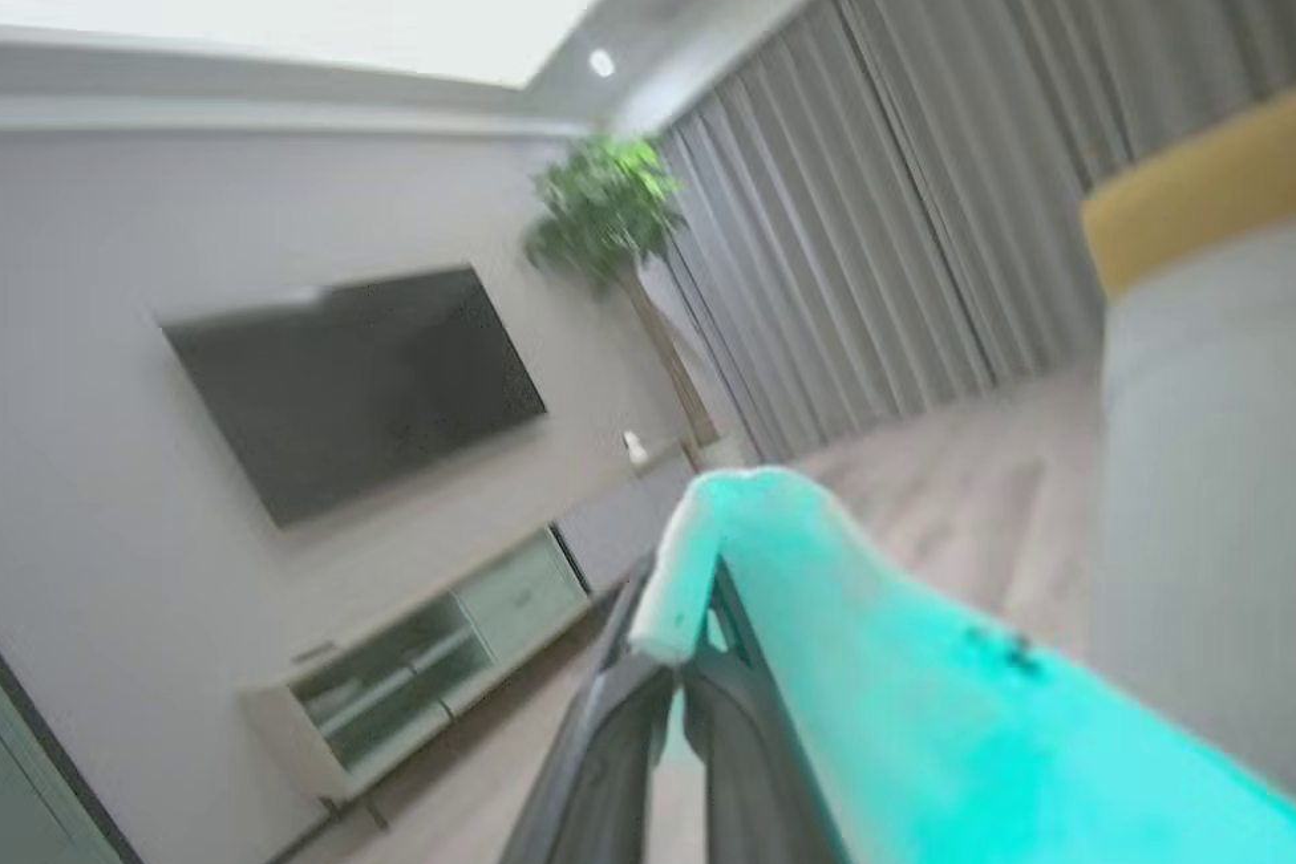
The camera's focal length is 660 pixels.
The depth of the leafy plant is 301 cm.
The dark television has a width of 70 cm.
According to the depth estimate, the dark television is 223 cm from the camera.
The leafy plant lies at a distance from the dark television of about 147 cm.
